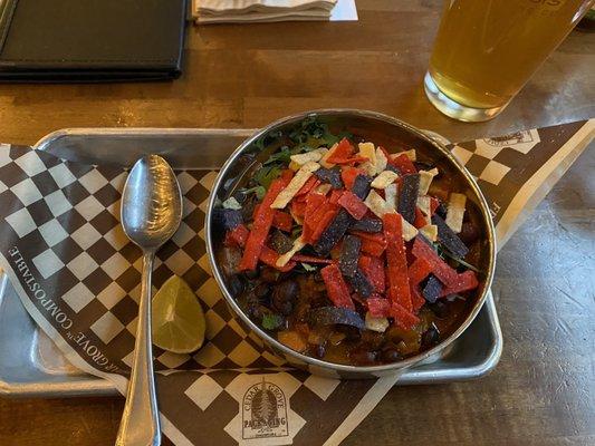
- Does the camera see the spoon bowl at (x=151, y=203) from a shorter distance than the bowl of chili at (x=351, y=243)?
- nope
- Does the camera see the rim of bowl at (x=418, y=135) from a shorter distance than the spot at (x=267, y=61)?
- yep
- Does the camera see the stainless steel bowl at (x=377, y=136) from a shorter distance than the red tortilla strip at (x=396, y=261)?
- nope
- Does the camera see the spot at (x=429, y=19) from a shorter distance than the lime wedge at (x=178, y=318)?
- nope
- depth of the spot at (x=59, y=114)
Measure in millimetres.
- 554 millimetres
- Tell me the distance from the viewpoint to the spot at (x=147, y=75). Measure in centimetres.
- 57.5 centimetres
